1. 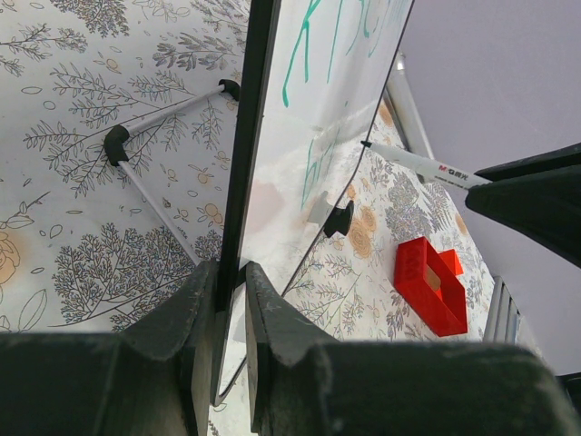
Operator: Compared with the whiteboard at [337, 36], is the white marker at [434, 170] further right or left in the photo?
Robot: right
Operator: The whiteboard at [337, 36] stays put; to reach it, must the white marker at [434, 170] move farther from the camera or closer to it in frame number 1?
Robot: closer
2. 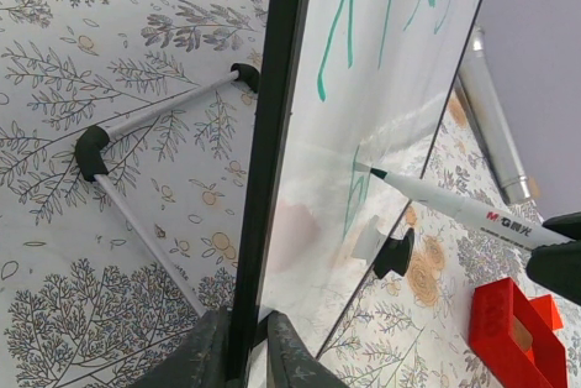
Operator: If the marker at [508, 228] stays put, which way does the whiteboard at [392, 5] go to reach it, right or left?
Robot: right
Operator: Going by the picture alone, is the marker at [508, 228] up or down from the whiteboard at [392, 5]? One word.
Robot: down
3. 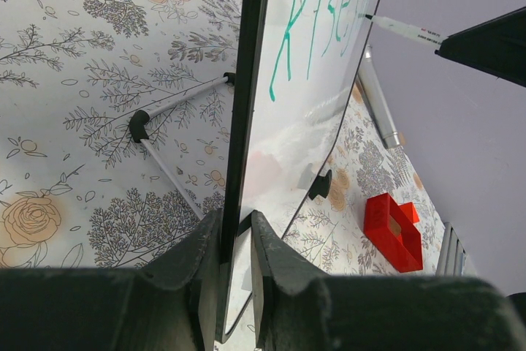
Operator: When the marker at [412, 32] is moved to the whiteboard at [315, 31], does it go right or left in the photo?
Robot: left
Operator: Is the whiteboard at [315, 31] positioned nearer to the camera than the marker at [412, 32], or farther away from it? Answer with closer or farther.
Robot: closer
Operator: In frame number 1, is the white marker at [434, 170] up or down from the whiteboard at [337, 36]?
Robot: down
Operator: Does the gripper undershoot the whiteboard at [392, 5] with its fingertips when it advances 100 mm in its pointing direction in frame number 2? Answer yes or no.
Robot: no
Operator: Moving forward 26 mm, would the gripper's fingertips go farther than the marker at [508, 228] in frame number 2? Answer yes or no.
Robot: no
